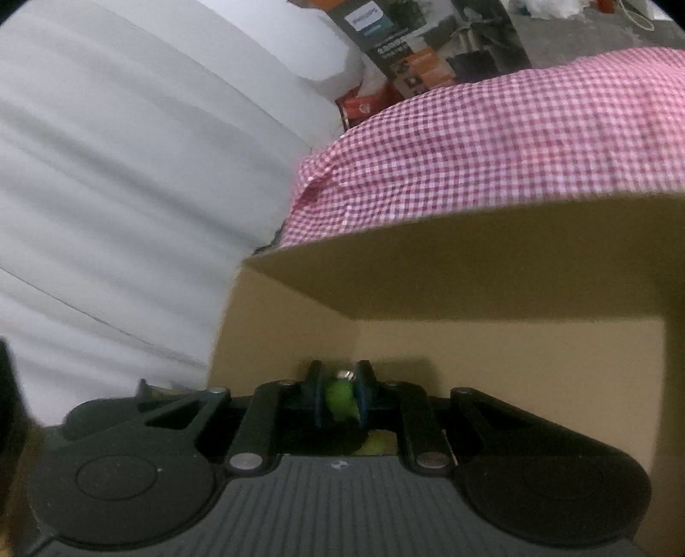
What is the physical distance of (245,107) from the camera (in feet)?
3.542

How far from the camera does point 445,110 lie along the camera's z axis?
0.231 m

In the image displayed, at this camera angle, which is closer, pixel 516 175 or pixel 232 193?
pixel 516 175

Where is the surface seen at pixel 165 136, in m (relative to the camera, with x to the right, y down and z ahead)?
(-0.615, -0.541, 0.898)

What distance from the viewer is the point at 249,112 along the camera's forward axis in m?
1.091

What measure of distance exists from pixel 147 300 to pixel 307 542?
111.9cm

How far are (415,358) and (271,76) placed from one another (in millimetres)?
1207

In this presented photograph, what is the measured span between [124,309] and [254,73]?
0.973 meters

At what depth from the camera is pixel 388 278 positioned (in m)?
0.158

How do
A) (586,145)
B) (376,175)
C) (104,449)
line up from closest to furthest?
(104,449), (586,145), (376,175)

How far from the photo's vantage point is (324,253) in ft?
0.481

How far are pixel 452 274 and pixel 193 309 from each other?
3.660 ft

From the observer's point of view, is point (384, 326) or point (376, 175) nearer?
point (384, 326)

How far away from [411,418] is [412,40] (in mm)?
954

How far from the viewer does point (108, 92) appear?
0.710m

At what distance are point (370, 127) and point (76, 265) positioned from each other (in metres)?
0.992

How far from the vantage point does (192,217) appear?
41.48 inches

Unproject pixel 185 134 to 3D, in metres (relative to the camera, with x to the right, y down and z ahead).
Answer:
(-0.554, -0.560, 0.944)

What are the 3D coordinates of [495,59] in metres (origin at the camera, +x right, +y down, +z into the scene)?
(0.441, -0.665, 0.654)

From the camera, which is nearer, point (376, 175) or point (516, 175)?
point (516, 175)

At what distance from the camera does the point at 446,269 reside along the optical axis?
0.434 ft

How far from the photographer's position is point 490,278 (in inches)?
5.08

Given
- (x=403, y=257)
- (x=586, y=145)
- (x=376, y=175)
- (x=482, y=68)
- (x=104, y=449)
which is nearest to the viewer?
(x=104, y=449)
